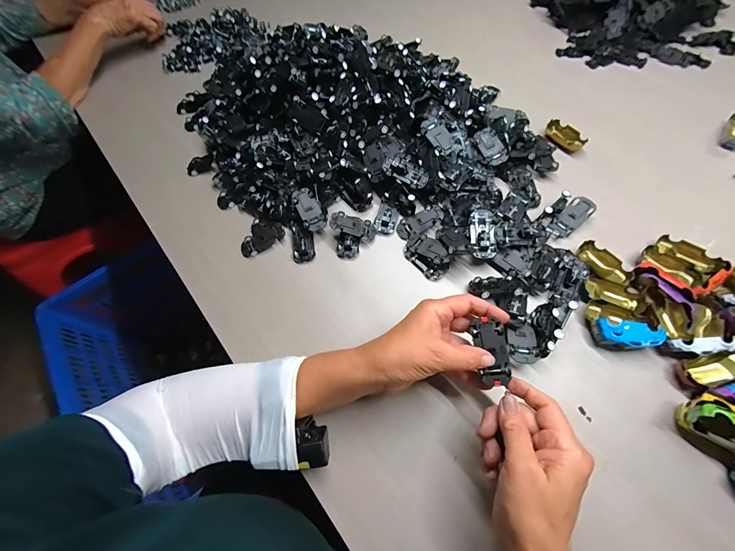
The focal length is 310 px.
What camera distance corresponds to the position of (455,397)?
13.27 inches

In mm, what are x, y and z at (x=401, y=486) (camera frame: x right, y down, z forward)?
(34, 212, 310)

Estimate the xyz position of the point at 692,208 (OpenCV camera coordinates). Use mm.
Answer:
(454, -94, 432)

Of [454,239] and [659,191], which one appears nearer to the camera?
[454,239]

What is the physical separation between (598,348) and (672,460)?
11.5cm

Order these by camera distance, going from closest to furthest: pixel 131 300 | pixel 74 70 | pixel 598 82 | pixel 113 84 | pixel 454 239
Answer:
pixel 454 239 → pixel 598 82 → pixel 74 70 → pixel 113 84 → pixel 131 300

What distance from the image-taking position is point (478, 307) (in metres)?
0.307

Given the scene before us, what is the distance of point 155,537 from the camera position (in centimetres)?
18.6

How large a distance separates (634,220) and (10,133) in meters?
1.207

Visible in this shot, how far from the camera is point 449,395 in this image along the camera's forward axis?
0.339 meters

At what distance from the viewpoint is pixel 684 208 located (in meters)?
0.432

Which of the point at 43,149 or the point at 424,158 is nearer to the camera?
the point at 424,158

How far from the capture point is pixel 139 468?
0.249 metres

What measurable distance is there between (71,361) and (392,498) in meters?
1.304

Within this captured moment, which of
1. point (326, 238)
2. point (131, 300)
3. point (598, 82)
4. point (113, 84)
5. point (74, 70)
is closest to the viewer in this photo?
point (326, 238)

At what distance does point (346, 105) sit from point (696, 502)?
1.963 ft

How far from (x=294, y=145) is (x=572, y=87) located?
0.498 meters

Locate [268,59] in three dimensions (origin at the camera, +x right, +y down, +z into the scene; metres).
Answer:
(-0.148, -0.324, 0.462)

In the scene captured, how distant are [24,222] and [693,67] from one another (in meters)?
1.539

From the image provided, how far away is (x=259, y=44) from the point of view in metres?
0.520

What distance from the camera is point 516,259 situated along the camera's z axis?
15.29 inches

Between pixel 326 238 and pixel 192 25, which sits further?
pixel 192 25

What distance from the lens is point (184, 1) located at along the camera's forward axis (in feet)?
2.573
